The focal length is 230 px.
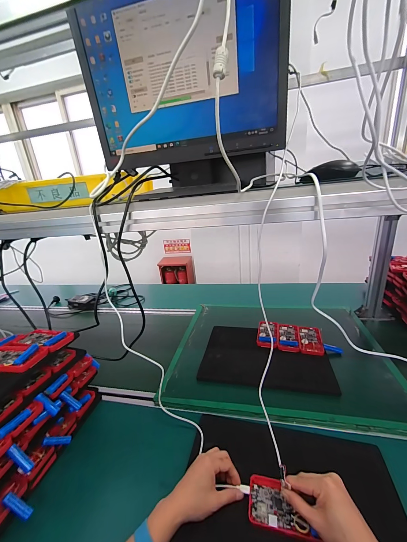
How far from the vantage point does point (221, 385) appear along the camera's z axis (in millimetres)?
591

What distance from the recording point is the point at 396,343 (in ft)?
2.668

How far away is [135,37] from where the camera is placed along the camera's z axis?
15.59 inches

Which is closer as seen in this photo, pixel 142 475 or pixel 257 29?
pixel 257 29

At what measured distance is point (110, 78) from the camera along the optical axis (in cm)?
43.1

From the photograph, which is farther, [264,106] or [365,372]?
[365,372]

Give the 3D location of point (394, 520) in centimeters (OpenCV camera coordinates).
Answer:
(28.7, 37.6, 34.6)

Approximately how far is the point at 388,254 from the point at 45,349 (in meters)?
1.002

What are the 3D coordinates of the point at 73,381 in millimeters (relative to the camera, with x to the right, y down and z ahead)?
(-301, 257, 534)

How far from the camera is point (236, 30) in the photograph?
36.9 centimetres

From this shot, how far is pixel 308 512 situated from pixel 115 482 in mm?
330

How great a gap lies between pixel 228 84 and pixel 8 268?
106.3 centimetres

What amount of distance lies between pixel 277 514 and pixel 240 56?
735mm

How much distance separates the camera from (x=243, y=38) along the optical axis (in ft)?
1.221

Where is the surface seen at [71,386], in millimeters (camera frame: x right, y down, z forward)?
(-300, 262, 523)

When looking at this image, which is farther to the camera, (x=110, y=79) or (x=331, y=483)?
(x=110, y=79)

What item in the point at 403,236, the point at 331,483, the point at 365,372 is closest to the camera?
the point at 331,483

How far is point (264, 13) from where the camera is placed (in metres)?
0.354

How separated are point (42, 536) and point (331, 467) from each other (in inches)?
19.38

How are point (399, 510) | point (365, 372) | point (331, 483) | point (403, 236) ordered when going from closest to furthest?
point (331, 483) → point (399, 510) → point (365, 372) → point (403, 236)

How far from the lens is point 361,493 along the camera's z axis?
381 millimetres

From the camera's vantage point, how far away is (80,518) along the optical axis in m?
0.386

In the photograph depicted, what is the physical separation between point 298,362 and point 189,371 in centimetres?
30.2
